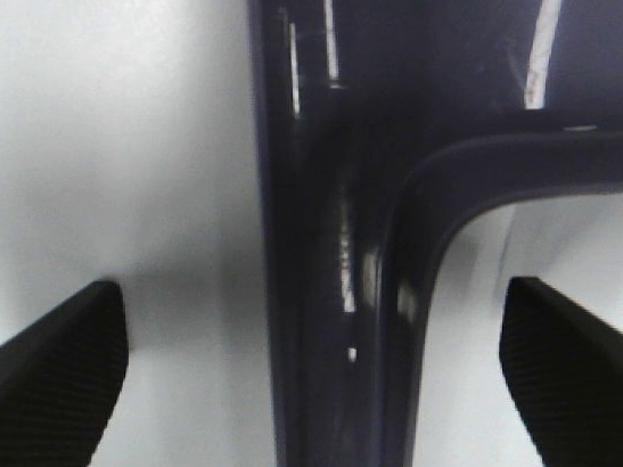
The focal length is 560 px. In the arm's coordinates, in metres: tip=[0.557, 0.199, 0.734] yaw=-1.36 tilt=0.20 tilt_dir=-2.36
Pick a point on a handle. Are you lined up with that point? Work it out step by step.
Handle: pixel (325, 264)
Where the gripper would land: (308, 300)
Offset right in the image ≈ 0.004 m
Offset up in the image ≈ 0.009 m
Image right, in the arm's axes = (cos(yaw), sin(yaw)) = (cos(-1.36), sin(-1.36)) = (0.209, -0.978)
Image up, in the arm's axes = (-sin(yaw), cos(yaw)) = (0.978, 0.209)
Move = offset right × image right + offset up × image up = 0.004 × (0.209, -0.978) + 0.009 × (0.978, 0.209) = (0.010, -0.002) m
Goal = tip + move = (0.557, 0.199) + (0.010, -0.002) = (0.567, 0.197) m
Distance to move = √(0.010² + (-0.002)²) = 0.010 m
Lined up (within 0.02 m)? 0.010 < 0.02, so yes
